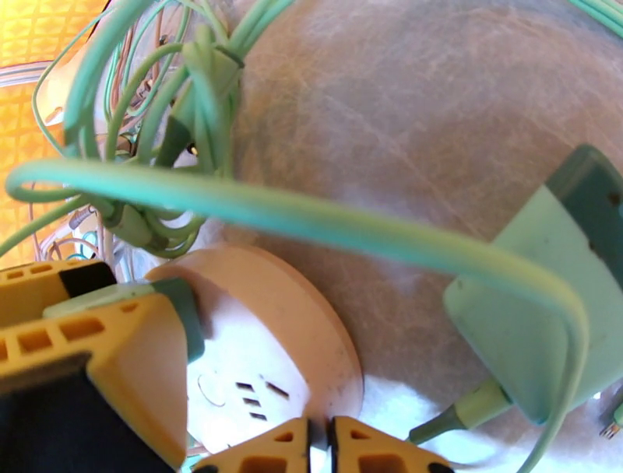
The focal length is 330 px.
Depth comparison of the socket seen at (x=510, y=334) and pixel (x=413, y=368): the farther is pixel (x=413, y=368).
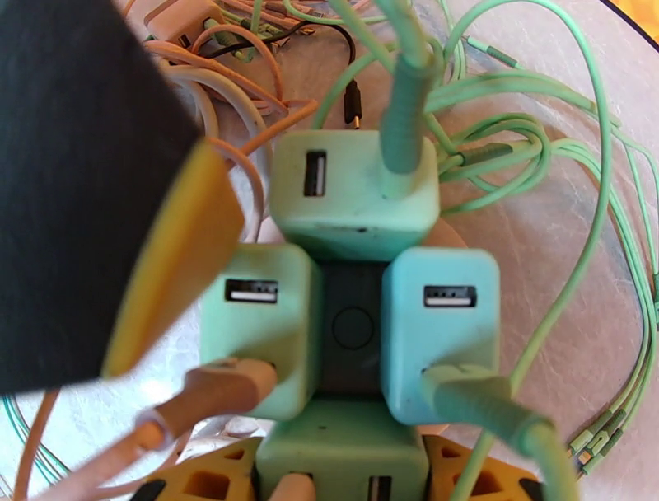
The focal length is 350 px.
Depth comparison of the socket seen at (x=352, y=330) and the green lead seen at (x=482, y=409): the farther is the socket.
